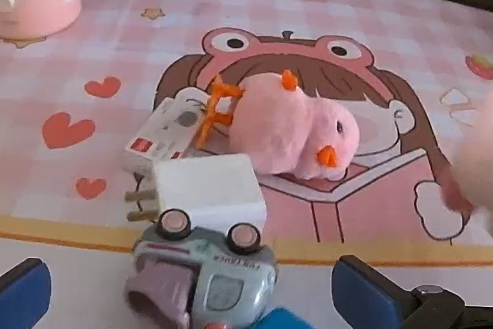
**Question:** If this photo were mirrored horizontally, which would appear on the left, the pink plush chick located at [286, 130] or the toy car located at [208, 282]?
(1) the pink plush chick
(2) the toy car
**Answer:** (1)

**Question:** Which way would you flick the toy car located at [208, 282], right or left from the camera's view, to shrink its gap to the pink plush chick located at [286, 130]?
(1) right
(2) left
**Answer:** (1)

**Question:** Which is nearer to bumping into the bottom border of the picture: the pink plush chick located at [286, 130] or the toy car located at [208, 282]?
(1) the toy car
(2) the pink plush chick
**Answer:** (1)

